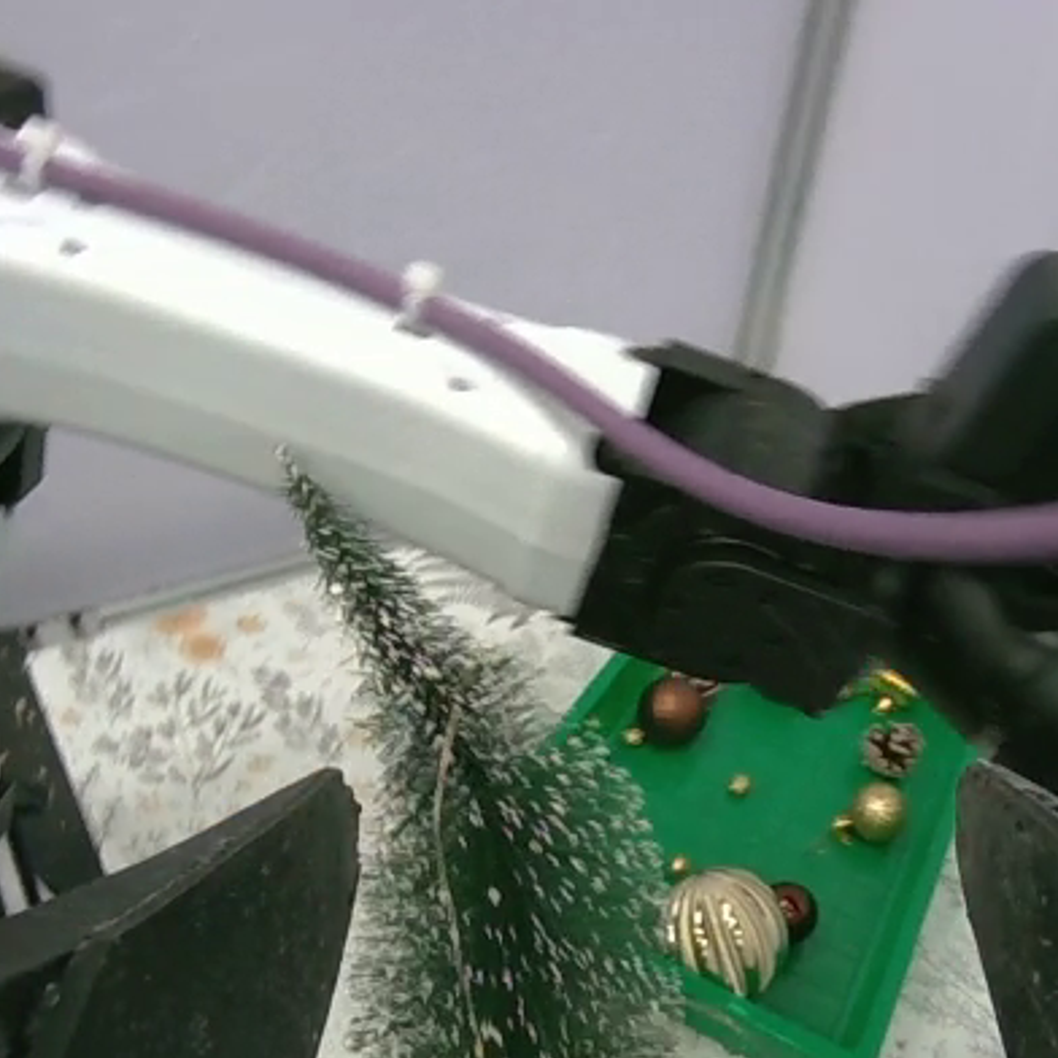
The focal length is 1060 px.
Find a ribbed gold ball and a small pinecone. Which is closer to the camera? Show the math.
Ribbed gold ball: at (721, 927), depth ≈ 55.9 cm
Small pinecone: at (892, 748), depth ≈ 72.5 cm
Comparison: 55.9 < 72.5
Closer: ribbed gold ball
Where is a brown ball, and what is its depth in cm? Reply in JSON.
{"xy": [673, 708], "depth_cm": 71.1}
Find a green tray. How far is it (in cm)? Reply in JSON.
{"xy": [892, 951], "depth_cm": 57.8}
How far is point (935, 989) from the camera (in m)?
0.633
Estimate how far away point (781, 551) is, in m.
0.256
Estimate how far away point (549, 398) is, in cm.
25.4
